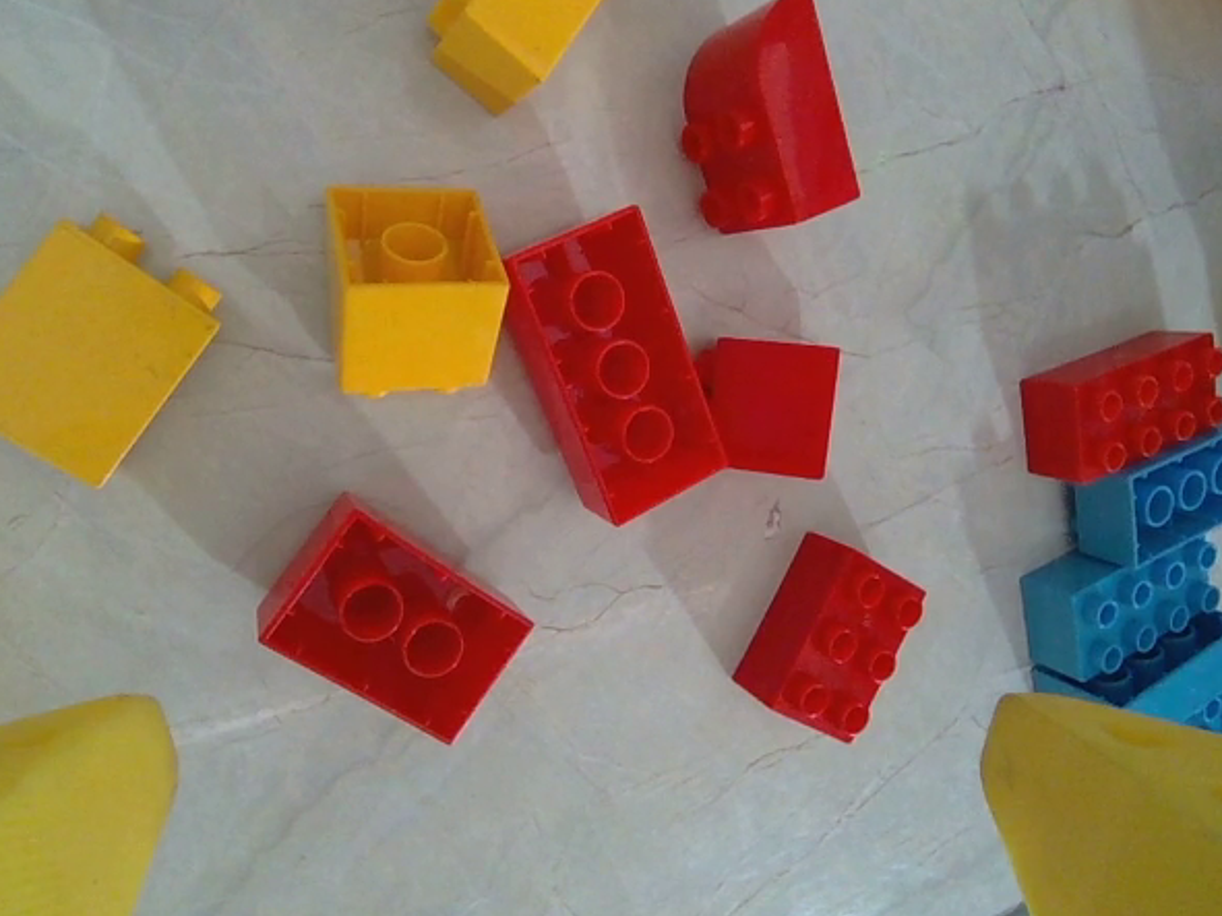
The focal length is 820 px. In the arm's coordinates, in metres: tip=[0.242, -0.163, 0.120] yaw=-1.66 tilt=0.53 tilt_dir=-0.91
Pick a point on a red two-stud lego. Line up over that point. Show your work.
Red two-stud lego: pixel (364, 608)
Spot straight below the gripper: (418, 562)
Error right in the picture ≈ -0.011 m
Error up in the picture ≈ -0.009 m
Picture right, in the arm's axes = (cos(yaw), sin(yaw)) = (cos(-1.66), sin(-1.66)) = (-0.089, -0.996)
Picture up, in the arm's axes = (-sin(yaw), cos(yaw)) = (0.996, -0.089)
Move = error right × picture right + error up × picture up = -0.011 × (-0.089, -0.996) + (-0.009) × (0.996, -0.089) = (-0.008, 0.012) m
Goal = tip + move = (0.242, -0.163) + (-0.008, 0.012) = (0.234, -0.151) m
Length of the move = √((-0.008)² + 0.012²) = 0.014 m
Lined up before moving (within 0.02 m)? 0.014 < 0.02, so yes
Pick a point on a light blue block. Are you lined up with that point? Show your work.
Light blue block: pixel (1094, 613)
Spot straight below the gripper: (418, 562)
Error right in the picture ≈ 0.206 m
Error up in the picture ≈ -0.039 m
Picture right, in the arm's axes = (cos(yaw), sin(yaw)) = (cos(-1.66), sin(-1.66)) = (-0.089, -0.996)
Picture up, in the arm's axes = (-sin(yaw), cos(yaw)) = (0.996, -0.089)
Move = error right × picture right + error up × picture up = 0.206 × (-0.089, -0.996) + (-0.039) × (0.996, -0.089) = (-0.057, -0.202) m
Goal = tip + move = (0.242, -0.163) + (-0.057, -0.202) = (0.185, -0.365) m
Length of the move = √((-0.057)² + (-0.202)²) = 0.210 m
Lined up (within 0.02 m)? 0.210 ≥ 0.02, so no
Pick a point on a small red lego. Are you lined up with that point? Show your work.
Small red lego: pixel (764, 133)
Spot straight below the gripper: (418, 562)
Error right in the picture ≈ 0.074 m
Error up in the picture ≈ 0.090 m
Picture right, in the arm's axes = (cos(yaw), sin(yaw)) = (cos(-1.66), sin(-1.66)) = (-0.089, -0.996)
Picture up, in the arm's axes = (-sin(yaw), cos(yaw)) = (0.996, -0.089)
Move = error right × picture right + error up × picture up = 0.074 × (-0.089, -0.996) + 0.090 × (0.996, -0.089) = (0.083, -0.082) m
Goal = tip + move = (0.242, -0.163) + (0.083, -0.082) = (0.325, -0.245) m
Length of the move = √(0.083² + (-0.082)²) = 0.117 m
Lined up (within 0.02 m)? 0.117 ≥ 0.02, so no
